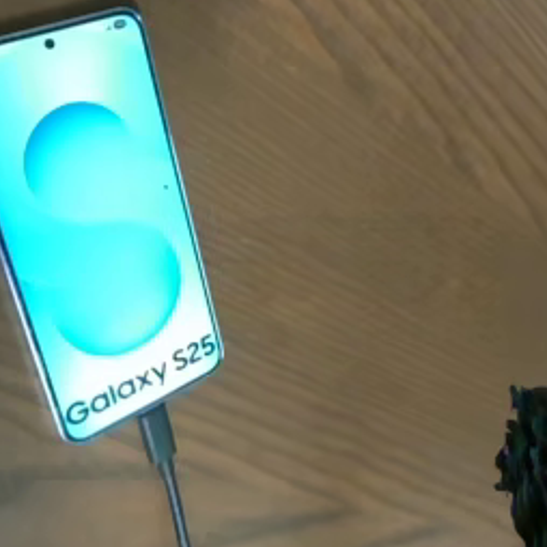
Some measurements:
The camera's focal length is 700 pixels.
Is the breadth of the phone at pixel (48, 85) smaller than 2 inches? Return JSON. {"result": false}
Need depth of the phone at pixel (48, 85) from the camera. Answer in inches. Return JSON. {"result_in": 9.0}
Can you estimate how long the phone at pixel (48, 85) is in inches? Return JSON. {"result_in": 5.7}
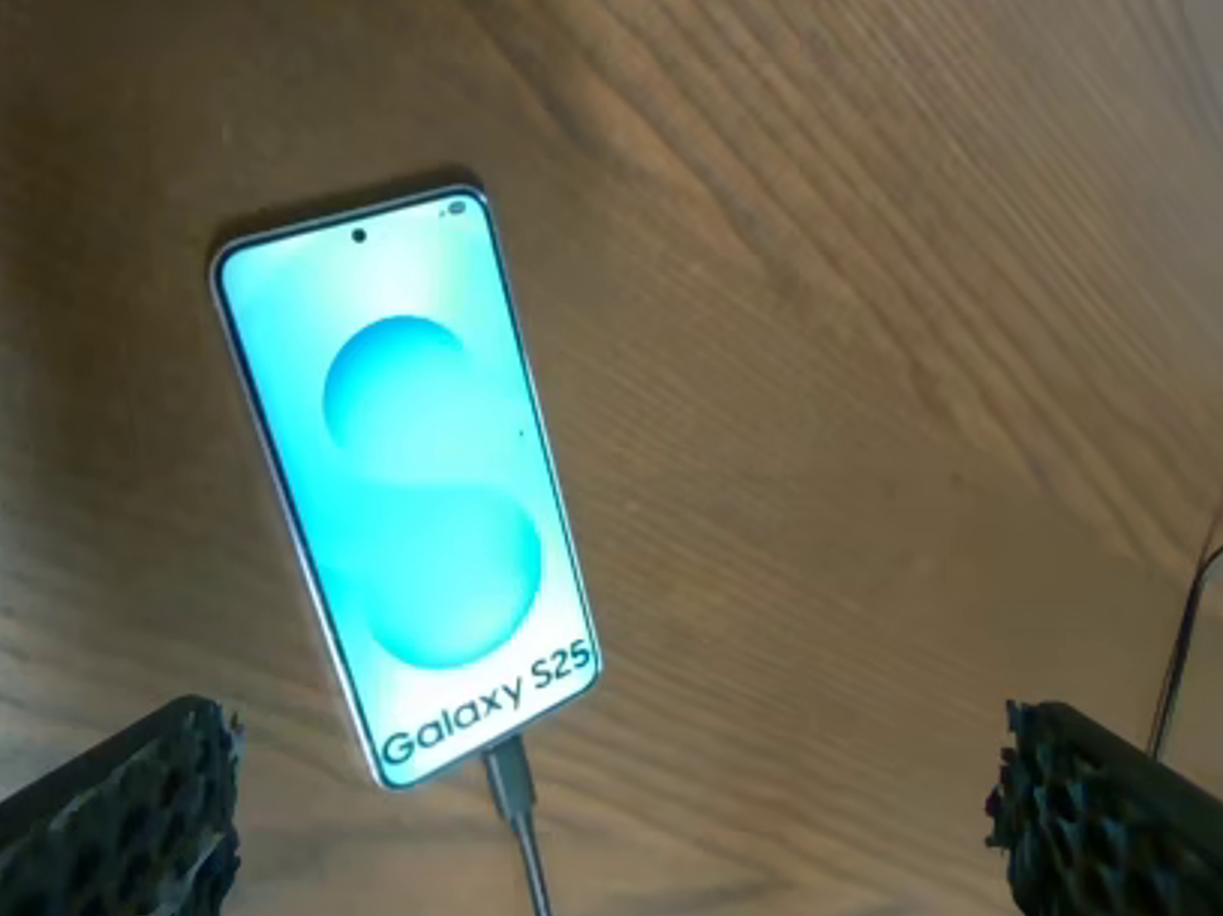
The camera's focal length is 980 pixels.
Need depth of the phone at pixel (362, 292) from the camera. Answer in inches. Return JSON. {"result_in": 9.0}
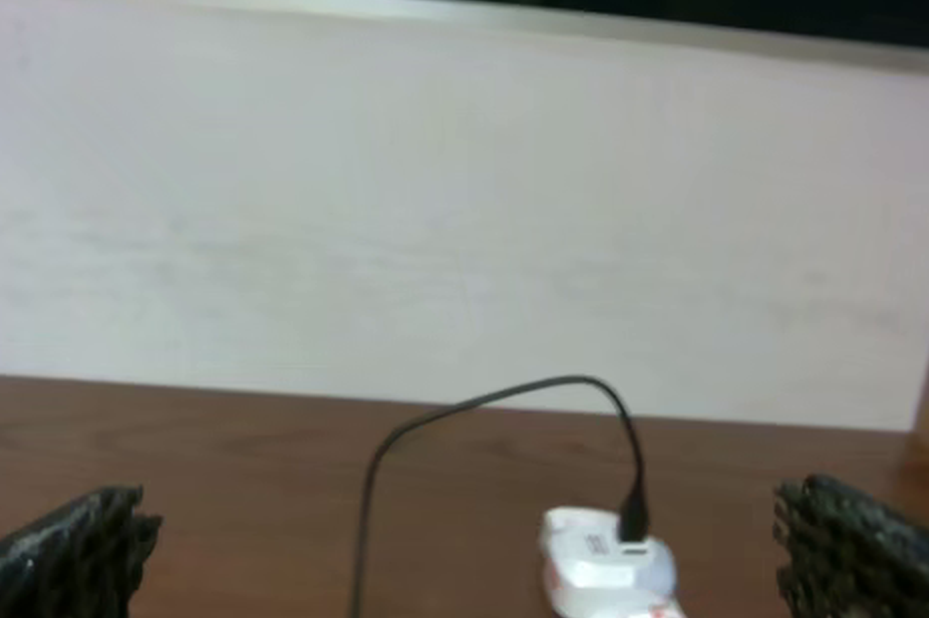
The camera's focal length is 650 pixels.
Need depth of the white plug at pixel (608, 576) from the camera. Answer in inches. Return JSON. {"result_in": 13.6}
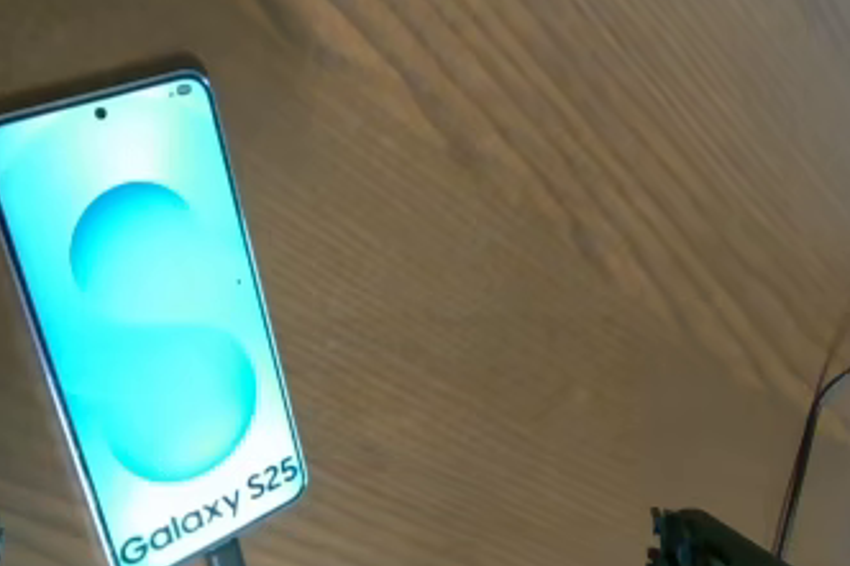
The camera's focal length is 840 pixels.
Need depth of the phone at pixel (103, 160) from the camera. Answer in inches. Return JSON. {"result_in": 9.0}
